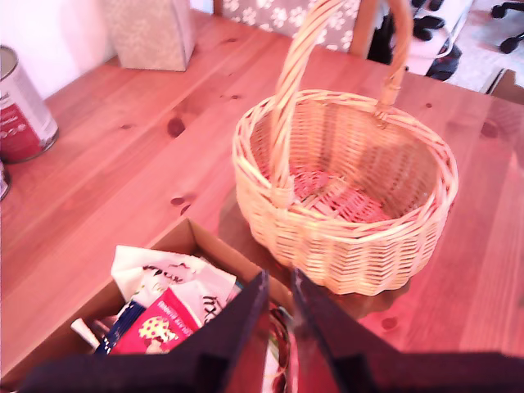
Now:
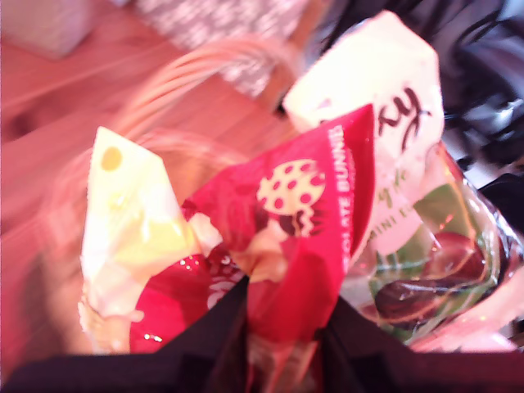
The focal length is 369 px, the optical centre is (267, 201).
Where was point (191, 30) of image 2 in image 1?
[274, 11]
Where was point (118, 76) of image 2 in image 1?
[229, 71]
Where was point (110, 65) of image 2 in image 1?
[220, 64]
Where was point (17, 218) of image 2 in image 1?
[198, 192]
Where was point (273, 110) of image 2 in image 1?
[367, 54]
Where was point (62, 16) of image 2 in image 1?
[178, 35]
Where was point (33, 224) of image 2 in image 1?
[210, 194]
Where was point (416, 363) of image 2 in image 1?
on the gripper
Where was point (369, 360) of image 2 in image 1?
on the gripper
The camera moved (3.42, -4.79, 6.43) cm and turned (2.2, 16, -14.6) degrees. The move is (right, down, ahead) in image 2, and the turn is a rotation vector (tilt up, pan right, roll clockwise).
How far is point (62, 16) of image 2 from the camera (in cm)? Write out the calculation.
Same point in image 1: (178, 35)
Lens distortion: small
Corrected for the turn = (178, 35) rotated by (-2.2, -16, 14.6) degrees = (111, 5)
Disparity in x = 111 - 62 = 49 px
Pixels from centre = 111 - 267 = -156 px
Depth = (focal length × move right - pixels from centre × move ahead) / disparity = (369 × 3.42 - (-156) × 6.43) / 49 = (1261.98 - (-1003.08)) / 49 = 2265.06 / 49 = 46.2 cm
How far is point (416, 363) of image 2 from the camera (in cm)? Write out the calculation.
Same point in image 1: it moves with the camera, so can't triangulate
Depth ≈ 5.5 cm
